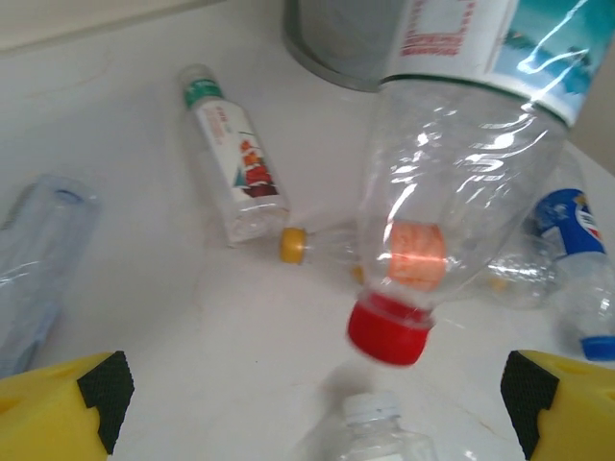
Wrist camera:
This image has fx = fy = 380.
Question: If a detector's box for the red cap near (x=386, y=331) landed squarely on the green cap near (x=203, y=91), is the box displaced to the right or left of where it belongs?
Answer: left

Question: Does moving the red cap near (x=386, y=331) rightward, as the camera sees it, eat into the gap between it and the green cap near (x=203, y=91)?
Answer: no

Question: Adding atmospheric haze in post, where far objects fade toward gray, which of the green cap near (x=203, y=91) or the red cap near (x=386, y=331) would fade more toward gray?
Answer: the green cap

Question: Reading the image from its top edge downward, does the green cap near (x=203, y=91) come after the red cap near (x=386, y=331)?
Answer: no

